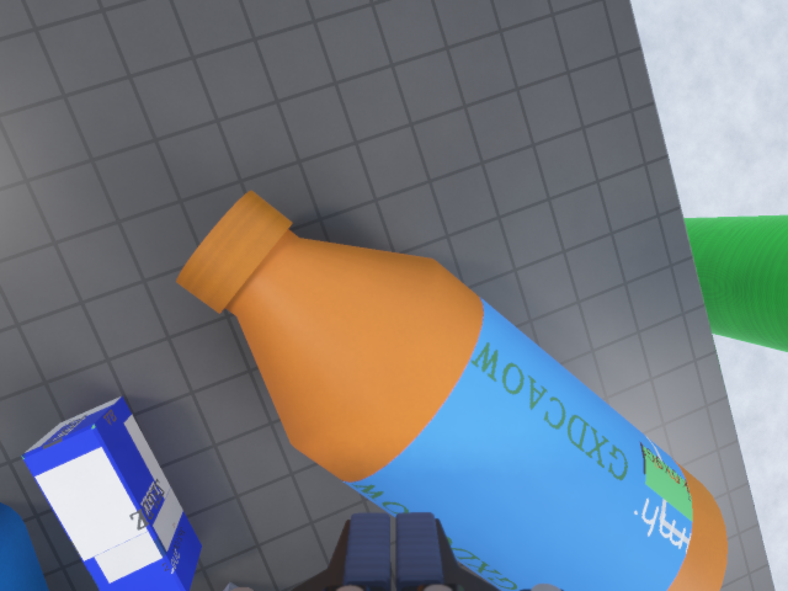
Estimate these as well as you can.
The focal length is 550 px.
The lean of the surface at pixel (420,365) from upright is 75 deg.
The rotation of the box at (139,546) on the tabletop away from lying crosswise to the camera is 67 deg.
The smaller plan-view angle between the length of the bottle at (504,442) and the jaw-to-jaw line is 40 deg.
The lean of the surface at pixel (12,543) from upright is 0 deg.
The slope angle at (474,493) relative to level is 15 deg.
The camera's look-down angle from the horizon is 78 deg.
